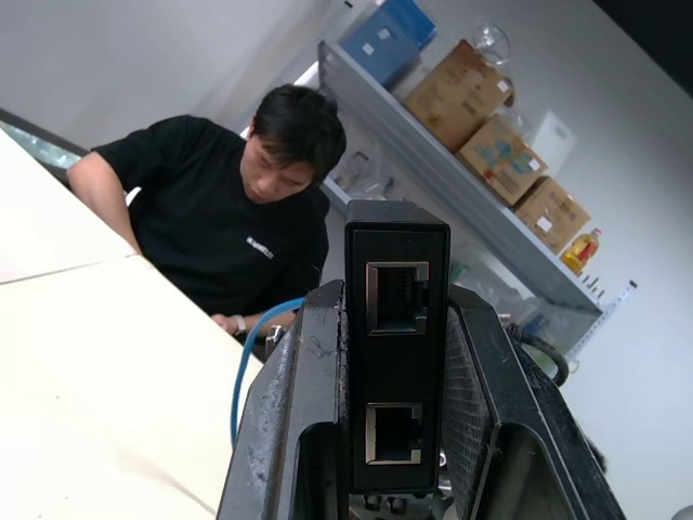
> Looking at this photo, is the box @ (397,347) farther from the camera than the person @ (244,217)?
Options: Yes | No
No
